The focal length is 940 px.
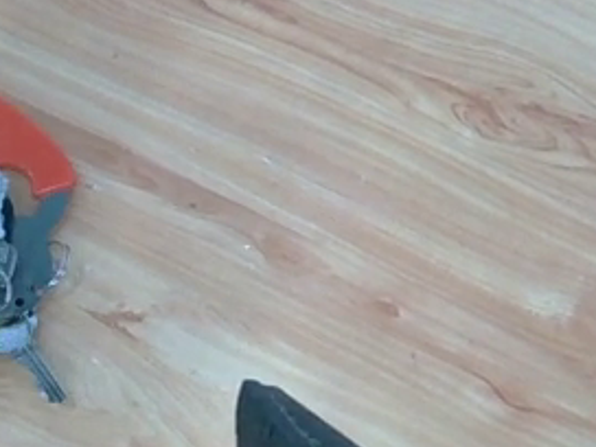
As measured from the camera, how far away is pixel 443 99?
0.448 meters

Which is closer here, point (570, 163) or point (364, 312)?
point (364, 312)

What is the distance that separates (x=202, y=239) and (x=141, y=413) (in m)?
0.079

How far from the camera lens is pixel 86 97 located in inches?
16.48

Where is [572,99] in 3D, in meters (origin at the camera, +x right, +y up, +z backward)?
(0.115, 0.053, -0.459)

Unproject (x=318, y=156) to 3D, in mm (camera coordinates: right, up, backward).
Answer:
(7, 29, -429)

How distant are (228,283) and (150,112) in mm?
86

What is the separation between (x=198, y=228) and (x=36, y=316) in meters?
0.079

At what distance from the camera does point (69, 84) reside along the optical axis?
1.375 feet

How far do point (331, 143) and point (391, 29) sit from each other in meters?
0.063

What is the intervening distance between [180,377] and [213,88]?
13.2 centimetres

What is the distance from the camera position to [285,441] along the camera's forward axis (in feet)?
0.379

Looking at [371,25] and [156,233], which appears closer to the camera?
[156,233]

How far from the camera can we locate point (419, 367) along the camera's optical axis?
15.94 inches

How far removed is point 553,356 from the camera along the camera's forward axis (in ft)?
1.369

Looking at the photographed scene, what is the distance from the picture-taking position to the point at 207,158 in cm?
41.9

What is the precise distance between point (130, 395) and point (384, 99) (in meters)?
0.174

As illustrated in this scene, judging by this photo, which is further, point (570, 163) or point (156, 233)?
point (570, 163)

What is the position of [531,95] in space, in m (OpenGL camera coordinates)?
(0.098, 0.055, -0.456)

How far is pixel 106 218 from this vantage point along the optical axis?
1.317 feet

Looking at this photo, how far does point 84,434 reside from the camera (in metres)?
0.370
